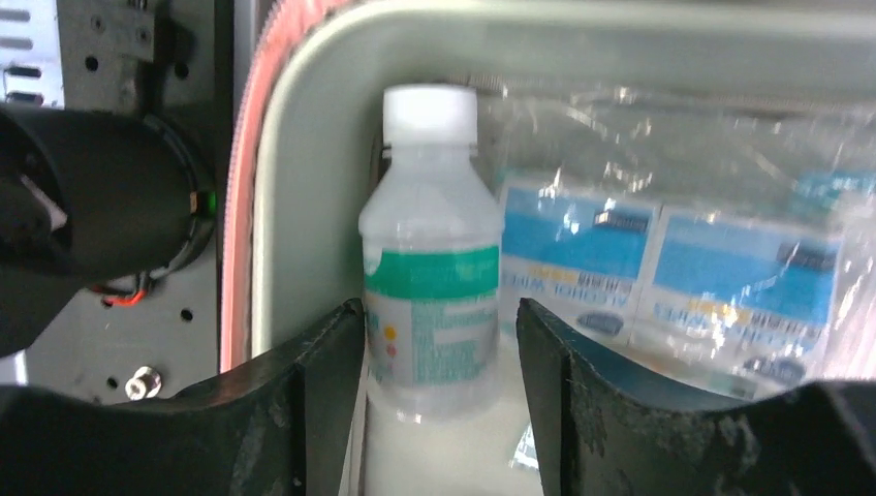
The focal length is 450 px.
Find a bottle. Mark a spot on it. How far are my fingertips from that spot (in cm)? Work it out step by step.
Where the fingertips would meet: at (439, 308), depth ≈ 14.9 cm
Bottle: at (430, 219), depth ≈ 12.5 cm
Forward = object depth - fingertip depth = 12.5 - 14.9 = -2.4 cm
Right of the fingertips ≈ -0.3 cm
Down from the fingertips ≈ -2.8 cm
Distance = √(forward² + right² + down²) = √((-2.4)² + (-0.3)² + (-2.8)²) = 3.7 cm
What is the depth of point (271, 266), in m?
0.11
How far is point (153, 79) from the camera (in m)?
0.18
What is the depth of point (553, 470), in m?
0.11
